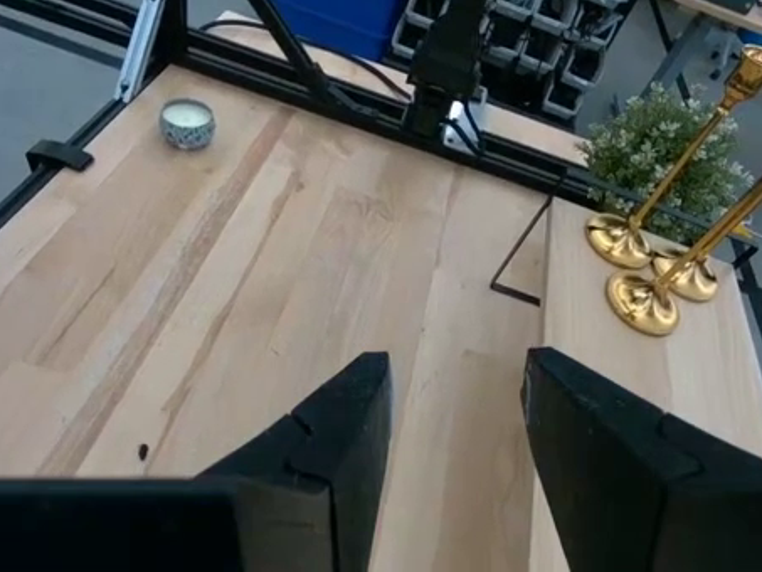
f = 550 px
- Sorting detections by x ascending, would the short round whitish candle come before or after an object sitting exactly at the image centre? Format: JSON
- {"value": "before"}
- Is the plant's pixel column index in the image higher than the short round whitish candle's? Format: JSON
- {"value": "yes"}
